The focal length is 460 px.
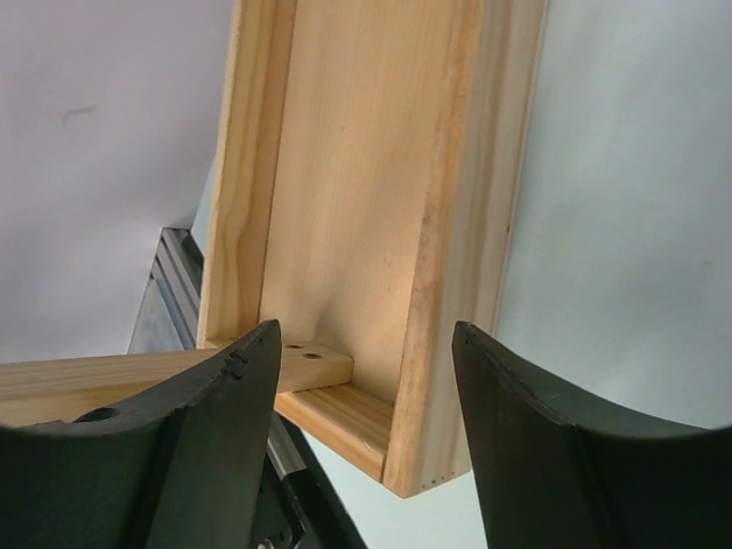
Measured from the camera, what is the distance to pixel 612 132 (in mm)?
194

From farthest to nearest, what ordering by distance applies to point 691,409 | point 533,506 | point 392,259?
1. point 392,259
2. point 691,409
3. point 533,506

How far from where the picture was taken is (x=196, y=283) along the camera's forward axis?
515mm

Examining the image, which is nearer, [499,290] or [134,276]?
[499,290]

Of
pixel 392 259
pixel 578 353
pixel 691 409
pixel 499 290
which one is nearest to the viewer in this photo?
pixel 691 409

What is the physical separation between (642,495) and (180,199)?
1.985 ft

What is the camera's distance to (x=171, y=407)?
0.263 feet

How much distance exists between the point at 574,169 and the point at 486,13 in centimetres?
7.8

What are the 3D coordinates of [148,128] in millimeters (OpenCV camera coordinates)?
(-244, -164, 512)

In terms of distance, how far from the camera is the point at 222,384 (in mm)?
93

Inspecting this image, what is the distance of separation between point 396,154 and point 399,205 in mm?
33

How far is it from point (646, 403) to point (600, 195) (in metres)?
0.088

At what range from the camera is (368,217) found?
299 mm

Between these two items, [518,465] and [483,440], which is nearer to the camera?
[518,465]

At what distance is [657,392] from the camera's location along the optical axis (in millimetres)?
175

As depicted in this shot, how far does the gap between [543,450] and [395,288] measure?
207 mm

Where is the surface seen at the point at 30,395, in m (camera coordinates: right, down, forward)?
(-0.135, 0.049, 0.182)

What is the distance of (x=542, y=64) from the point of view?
8.66 inches

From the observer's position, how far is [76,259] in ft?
1.827

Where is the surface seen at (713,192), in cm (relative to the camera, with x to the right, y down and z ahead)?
(12.9, -3.0, 16.6)

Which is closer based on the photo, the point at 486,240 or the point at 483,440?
the point at 483,440

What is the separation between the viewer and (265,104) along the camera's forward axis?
0.372 meters

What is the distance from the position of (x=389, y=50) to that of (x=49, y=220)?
442 mm
